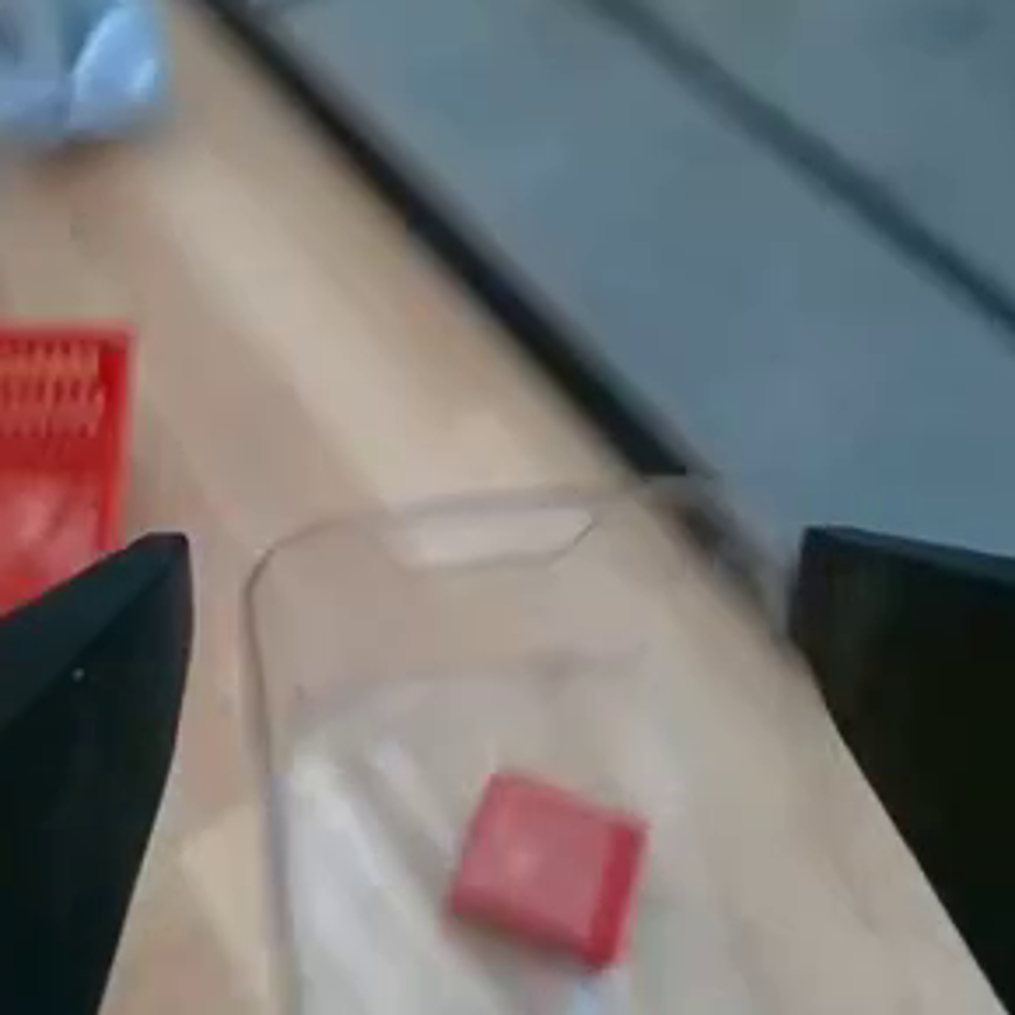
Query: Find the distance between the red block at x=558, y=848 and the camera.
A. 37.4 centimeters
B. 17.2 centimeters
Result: A
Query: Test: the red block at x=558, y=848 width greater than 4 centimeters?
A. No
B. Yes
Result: B
